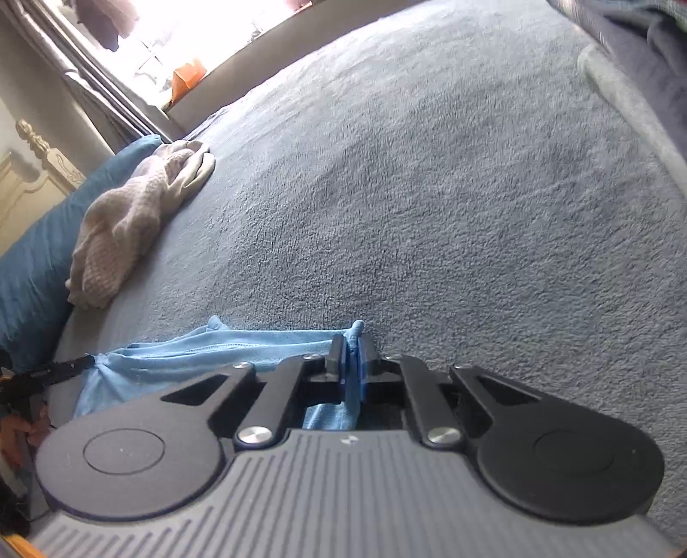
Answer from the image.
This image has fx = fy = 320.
Assess if the spot at pixel column 382, row 371 is at a larger distance from the camera than the light blue garment seen at column 223, row 347. Return a boolean.

False

Quick sanity check: the spot at pixel column 489, row 144 more than 10cm out from the camera? Return a boolean.

True

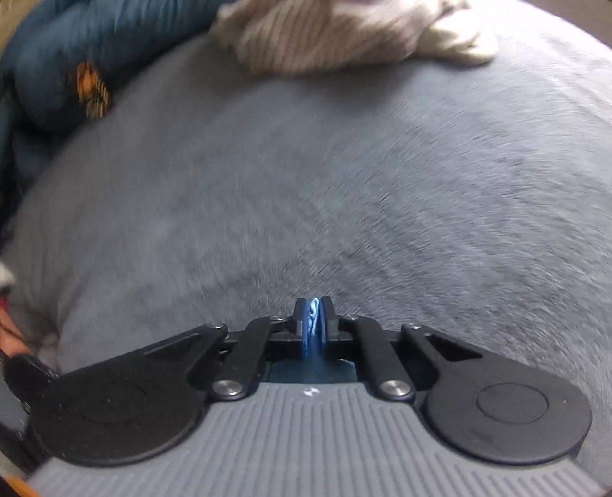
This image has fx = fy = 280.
Assess if the ribbed beige garment seen at column 325, row 34 is at a larger distance from the camera than the grey cover seen at column 344, row 190. Return a boolean.

True

Quick sanity check: the spot at pixel column 427, row 226 more than 8cm out from the camera? Return a boolean.

True

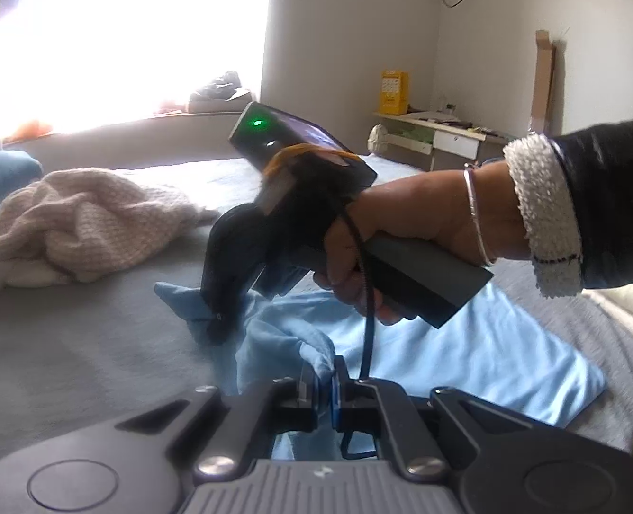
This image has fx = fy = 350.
Assess if the spot at pixel column 520, row 370 is at a larger distance from the camera than the beige knitted garment seen at column 73, row 227. Return a boolean.

False

Quick sanity check: the light blue T-shirt seen at column 485, row 350 more than 20cm out from the camera? Return a boolean.

True

